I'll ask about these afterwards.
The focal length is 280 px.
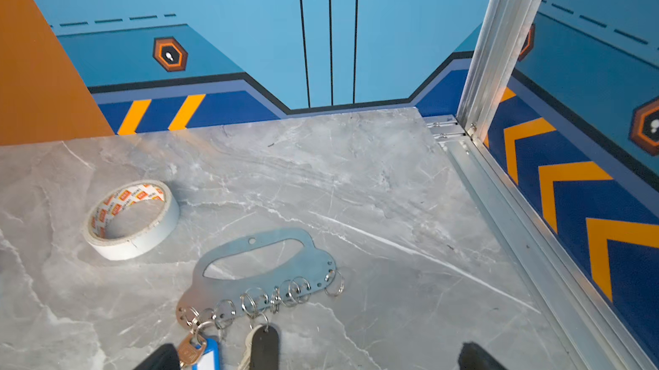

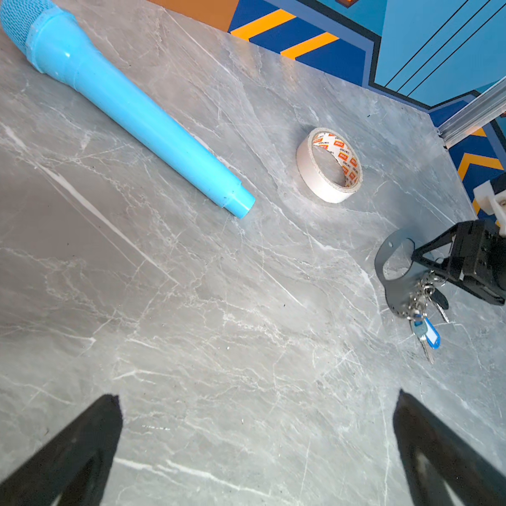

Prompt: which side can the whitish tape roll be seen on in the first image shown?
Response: Left

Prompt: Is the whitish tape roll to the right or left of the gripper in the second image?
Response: Right

